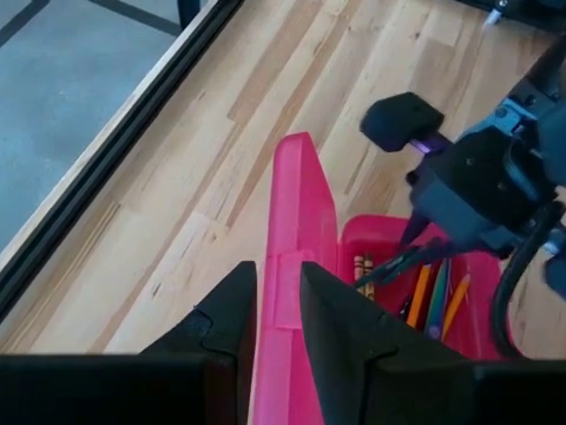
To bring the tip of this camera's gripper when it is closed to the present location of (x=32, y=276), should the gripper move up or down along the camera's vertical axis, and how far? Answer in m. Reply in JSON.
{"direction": "down", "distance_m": 0.041}

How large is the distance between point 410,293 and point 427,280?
0.020 m

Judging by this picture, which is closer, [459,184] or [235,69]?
[459,184]

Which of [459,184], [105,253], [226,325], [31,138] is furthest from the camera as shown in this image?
[31,138]

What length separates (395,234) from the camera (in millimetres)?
389

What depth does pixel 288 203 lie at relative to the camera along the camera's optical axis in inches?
8.29

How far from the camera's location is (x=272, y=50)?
0.499 meters

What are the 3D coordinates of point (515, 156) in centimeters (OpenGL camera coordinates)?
(13.3, 3.2, -23.1)

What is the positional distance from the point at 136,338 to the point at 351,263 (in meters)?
0.214

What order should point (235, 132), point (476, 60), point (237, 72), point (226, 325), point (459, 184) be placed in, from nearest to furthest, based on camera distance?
point (226, 325) → point (459, 184) → point (235, 132) → point (237, 72) → point (476, 60)

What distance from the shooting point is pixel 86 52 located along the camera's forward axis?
1665mm

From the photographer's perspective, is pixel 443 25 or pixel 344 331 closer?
pixel 344 331

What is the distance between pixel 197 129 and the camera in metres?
0.436

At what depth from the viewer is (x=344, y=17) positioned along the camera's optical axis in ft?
1.767

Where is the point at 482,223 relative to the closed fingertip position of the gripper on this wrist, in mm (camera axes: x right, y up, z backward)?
(109, 14, -110)

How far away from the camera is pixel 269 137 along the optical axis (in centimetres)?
44.1

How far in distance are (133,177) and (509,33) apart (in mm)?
537

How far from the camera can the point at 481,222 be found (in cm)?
21.9

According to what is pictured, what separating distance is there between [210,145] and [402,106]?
0.214 metres

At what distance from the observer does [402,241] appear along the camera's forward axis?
0.345m

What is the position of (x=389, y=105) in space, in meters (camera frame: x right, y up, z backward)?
(0.080, 0.081, -0.300)

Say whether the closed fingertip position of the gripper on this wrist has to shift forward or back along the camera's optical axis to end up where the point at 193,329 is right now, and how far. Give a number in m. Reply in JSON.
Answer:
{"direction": "back", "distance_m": 0.044}

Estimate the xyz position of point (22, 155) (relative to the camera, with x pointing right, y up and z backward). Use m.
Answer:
(-1.022, 0.226, -1.404)

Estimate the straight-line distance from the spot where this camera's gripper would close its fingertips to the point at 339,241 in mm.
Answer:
282

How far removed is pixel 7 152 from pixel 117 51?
662 millimetres

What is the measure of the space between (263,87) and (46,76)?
1.575 m
